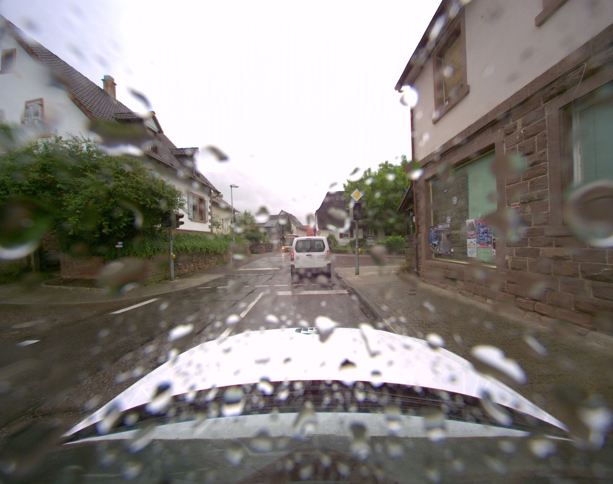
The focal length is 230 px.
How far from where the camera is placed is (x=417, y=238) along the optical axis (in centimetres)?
739

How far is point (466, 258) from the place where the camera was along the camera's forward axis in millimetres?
5654

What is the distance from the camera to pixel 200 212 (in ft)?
61.7

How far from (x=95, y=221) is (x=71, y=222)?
880mm

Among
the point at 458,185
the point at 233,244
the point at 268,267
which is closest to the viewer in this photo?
the point at 458,185

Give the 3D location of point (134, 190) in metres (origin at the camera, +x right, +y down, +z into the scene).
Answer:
(-6.22, -1.75, 8.11)

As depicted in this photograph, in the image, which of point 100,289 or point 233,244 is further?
point 233,244

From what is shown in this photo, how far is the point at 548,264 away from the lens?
341 cm

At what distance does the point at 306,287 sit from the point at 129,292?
6.09m

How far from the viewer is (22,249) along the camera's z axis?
28.6ft

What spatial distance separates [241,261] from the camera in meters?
18.3

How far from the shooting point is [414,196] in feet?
24.3

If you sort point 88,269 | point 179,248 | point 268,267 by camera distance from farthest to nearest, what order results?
point 268,267, point 179,248, point 88,269

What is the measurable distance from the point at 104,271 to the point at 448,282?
12.0 metres

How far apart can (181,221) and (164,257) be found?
177 centimetres

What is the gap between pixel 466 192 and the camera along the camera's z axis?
17.9 ft

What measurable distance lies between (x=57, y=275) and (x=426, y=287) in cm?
1317

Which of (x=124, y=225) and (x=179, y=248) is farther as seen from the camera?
(x=179, y=248)

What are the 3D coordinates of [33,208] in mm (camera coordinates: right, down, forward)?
(-7932, -915, 6565)

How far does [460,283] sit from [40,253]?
1450 cm

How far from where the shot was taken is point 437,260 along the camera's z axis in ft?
21.8

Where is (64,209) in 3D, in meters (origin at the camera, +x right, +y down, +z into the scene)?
(-7.16, -0.91, 6.67)

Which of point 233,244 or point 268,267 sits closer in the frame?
point 268,267
